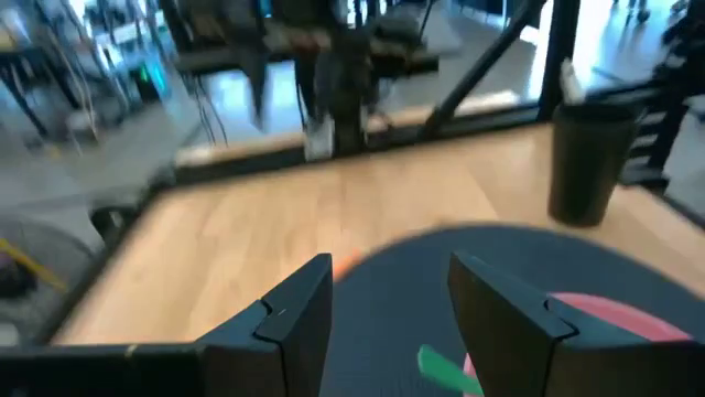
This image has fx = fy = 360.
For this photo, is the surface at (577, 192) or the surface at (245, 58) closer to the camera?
Pretty sure it's the surface at (245, 58).
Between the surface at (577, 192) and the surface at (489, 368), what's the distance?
It comes to 14.8in.
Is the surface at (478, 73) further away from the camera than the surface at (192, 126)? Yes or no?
No
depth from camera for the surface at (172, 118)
I'd estimate 154.4in.
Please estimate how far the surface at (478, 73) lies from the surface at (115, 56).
The distance is about 193.2in.
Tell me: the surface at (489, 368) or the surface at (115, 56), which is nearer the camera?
Should be the surface at (489, 368).
